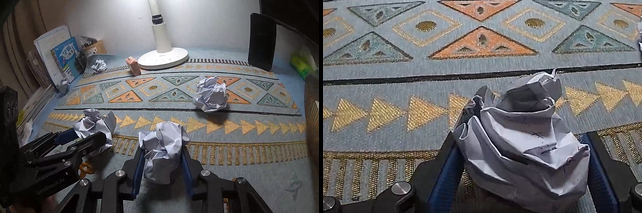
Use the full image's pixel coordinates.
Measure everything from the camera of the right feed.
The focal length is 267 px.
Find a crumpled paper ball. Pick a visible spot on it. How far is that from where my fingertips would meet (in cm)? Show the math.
Where the fingertips would meet: pixel (520, 137), depth ≈ 13.1 cm
Crumpled paper ball: pixel (524, 153), depth ≈ 9.7 cm
Forward = object depth − fingertip depth = 9.7 − 13.1 = -3.4 cm
Right of the fingertips ≈ 0.2 cm
Down from the fingertips ≈ -0.3 cm
Straight-line distance = √(forward² + right² + down²) = √((-3.4)² + 0.2² + (-0.3)²) = 3.4 cm
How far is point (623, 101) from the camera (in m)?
0.185
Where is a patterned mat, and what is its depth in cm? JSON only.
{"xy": [350, 56], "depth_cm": 17.9}
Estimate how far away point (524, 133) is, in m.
0.104
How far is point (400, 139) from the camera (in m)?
0.139
